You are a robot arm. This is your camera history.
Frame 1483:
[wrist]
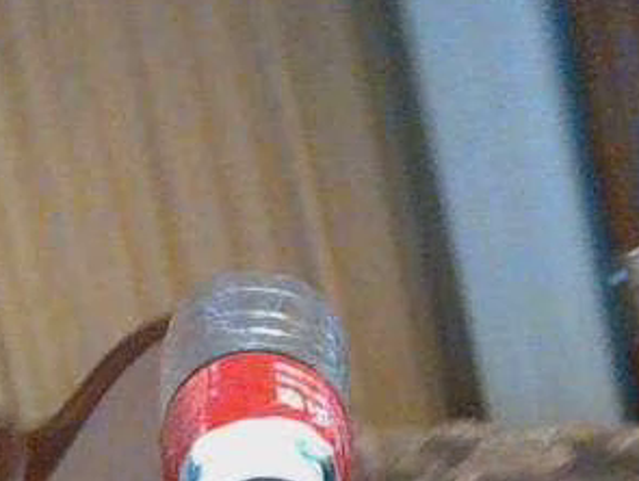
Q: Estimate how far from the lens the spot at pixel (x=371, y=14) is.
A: The depth is 273 cm.
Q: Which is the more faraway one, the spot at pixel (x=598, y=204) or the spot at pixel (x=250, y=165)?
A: The spot at pixel (x=250, y=165), it's more distant.
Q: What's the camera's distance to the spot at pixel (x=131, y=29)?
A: 229 cm.
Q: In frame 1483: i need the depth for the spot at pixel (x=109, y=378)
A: Roughly 156 cm from the viewpoint.
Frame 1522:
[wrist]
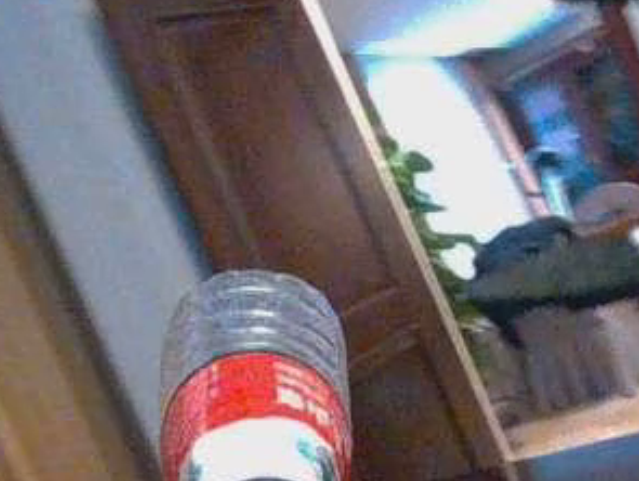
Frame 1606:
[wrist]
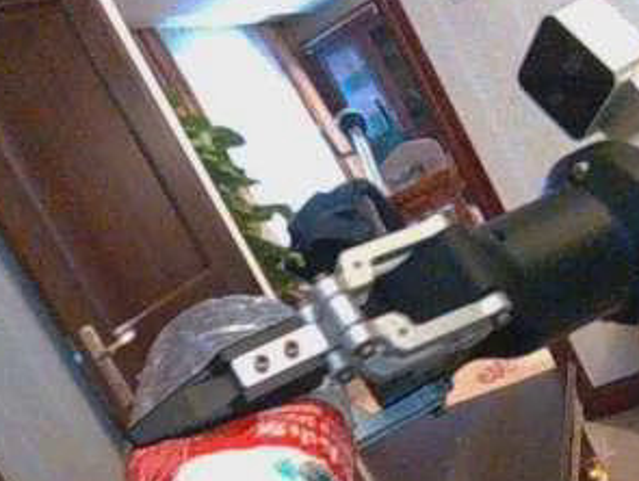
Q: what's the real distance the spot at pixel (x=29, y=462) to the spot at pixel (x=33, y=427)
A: That's roughly 13 cm.
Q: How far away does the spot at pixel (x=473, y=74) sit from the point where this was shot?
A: About 249 cm.
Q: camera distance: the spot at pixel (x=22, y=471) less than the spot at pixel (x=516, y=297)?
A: No.
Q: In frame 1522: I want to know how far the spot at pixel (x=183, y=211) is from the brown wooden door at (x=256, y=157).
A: Straight line: 30 cm.
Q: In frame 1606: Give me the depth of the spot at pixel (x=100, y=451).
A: Looks like 226 cm.
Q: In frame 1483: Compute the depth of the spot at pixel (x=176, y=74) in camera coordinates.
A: The depth is 235 cm.
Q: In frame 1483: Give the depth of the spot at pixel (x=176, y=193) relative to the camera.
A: The spot at pixel (x=176, y=193) sits about 227 cm away.
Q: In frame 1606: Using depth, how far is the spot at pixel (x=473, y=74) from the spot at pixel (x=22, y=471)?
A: ~171 cm
